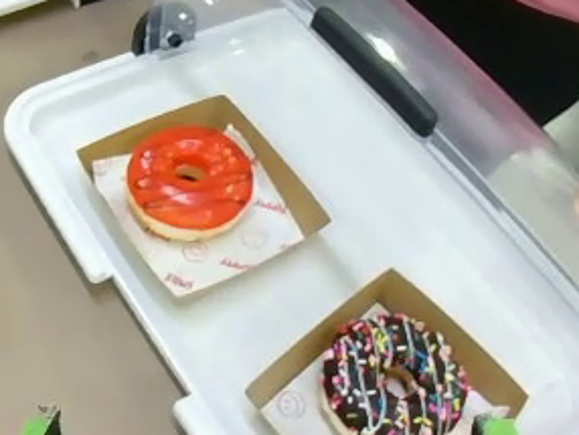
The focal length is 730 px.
(1) Which way should the white plastic tray at column 434, row 231 slide to get closer to the centre of the photo, right or left?
Solution: left
(2) If the camera wanted to lean toward the white plastic tray at column 434, row 231, which way would it lean, right or left?
Solution: right
